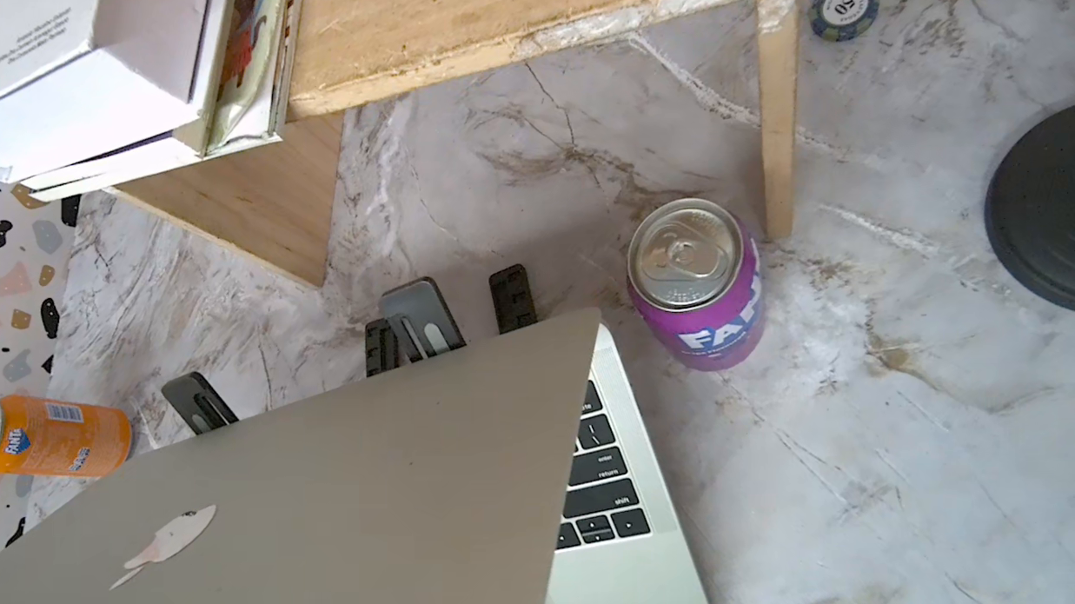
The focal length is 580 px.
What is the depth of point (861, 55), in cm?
38.1
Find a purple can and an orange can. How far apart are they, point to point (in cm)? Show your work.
Purple can: at (696, 281), depth ≈ 27.8 cm
Orange can: at (24, 436), depth ≈ 50.4 cm
Gap in the image plane ≈ 51.9 cm
Depth gap = 50.4 − 27.8 = 22.6 cm
Straight-line distance = √(gap in the image plane² + depth gap²) = √(51.9² + 22.6²) = 56.6 cm
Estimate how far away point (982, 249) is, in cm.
33.2
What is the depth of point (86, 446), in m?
0.551
